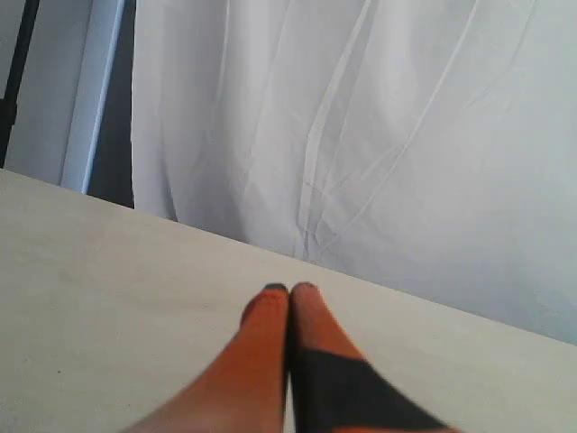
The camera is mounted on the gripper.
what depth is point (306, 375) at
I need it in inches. 3.0 in.
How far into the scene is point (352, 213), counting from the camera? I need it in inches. 31.9 in.
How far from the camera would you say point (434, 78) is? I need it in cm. 73.2 cm.
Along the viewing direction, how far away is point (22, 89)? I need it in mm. 879 mm.
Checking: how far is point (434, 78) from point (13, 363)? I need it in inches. 26.6 in.
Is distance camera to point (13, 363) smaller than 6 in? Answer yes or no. No.
